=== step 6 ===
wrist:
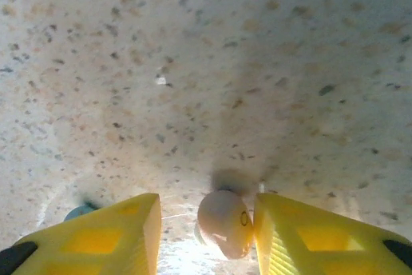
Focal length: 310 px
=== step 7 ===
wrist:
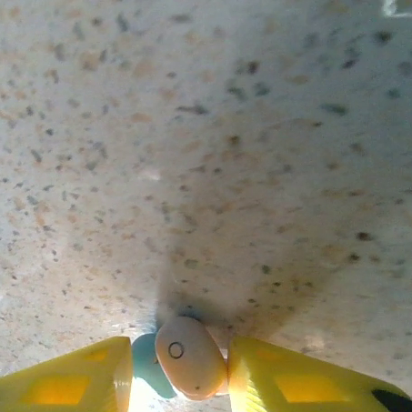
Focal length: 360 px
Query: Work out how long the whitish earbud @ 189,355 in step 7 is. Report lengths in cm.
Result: About 2.2 cm.
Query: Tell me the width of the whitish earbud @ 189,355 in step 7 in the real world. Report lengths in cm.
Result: About 1.5 cm.
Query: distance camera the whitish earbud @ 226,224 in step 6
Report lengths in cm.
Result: About 8.5 cm.
